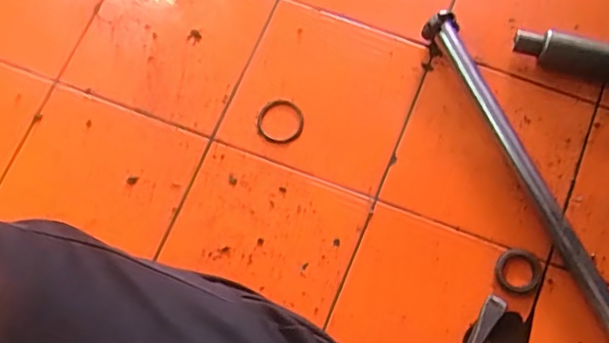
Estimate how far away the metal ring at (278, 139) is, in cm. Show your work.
Opposite edges: (256, 122), (304, 122)
Real size ≈ 5.6 cm
Size in pixels = 304 - 256 = 48 px
Focal length ≈ 540 px
Distance = focal length × real size / size in pixels = 540 × 5.6 / 48 = 63.0 cm
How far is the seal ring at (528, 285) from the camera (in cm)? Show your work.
Opposite edges: (494, 270), (543, 270)
Real size ≈ 5.3 cm
Size in pixels = 543 - 494 = 49 px
Distance = focal length × real size / size in pixels = 540 × 5.3 / 49 = 58.4 cm
